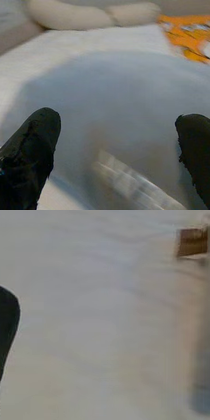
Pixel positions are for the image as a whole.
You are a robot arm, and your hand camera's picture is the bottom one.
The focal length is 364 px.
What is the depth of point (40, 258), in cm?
46.7
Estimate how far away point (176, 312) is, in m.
0.356
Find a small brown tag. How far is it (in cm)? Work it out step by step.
Position in the image: (192, 241)
Edges: (193, 227), (193, 257)
Span in pixels = 257 - 227 = 30 px
Actual span ≈ 3.5 cm
Distance from the camera = focal length × actual span / span in pixels = 364 × 3.5 / 30 = 42.5 cm
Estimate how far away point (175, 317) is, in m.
0.350
